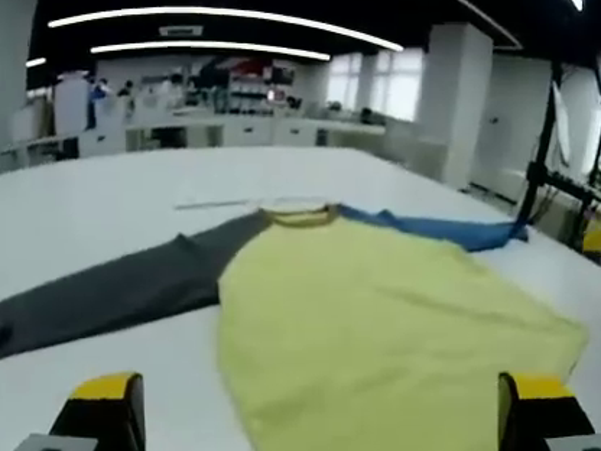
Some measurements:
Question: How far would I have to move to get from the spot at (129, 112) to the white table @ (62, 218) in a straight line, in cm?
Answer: ~200.3 centimetres

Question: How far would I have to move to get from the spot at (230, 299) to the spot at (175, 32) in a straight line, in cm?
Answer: ~660.4 centimetres

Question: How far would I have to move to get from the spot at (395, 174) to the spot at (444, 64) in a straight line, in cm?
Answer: ~409.6 centimetres

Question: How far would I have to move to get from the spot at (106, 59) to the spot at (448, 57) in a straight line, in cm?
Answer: ~625.2 centimetres

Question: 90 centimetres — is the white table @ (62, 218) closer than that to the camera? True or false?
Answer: true

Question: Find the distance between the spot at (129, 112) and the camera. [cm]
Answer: 196.5 centimetres, roughly.

